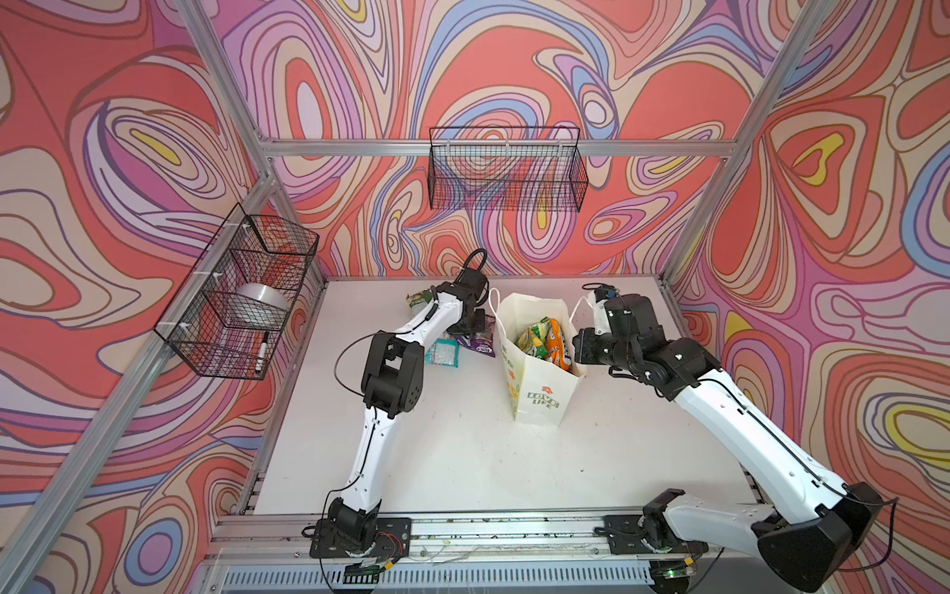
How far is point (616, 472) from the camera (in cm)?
83.5
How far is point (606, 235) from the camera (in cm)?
116.3
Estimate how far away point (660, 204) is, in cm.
107.3
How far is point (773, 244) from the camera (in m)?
0.826
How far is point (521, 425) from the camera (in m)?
0.906
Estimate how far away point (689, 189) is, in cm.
104.5
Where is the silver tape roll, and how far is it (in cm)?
(264, 296), 74.7 cm
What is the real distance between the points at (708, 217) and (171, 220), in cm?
131.2
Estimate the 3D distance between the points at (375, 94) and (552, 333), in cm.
70.3
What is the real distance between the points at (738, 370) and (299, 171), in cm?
127.5
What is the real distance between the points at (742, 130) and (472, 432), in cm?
100.6
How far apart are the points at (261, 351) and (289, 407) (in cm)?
26.2
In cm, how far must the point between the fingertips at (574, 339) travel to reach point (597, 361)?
10.5
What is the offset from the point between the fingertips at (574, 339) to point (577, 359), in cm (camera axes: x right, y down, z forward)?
-2.0, 2.8, -10.2
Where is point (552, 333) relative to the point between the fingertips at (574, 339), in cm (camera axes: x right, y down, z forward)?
-2.4, -0.8, 10.7
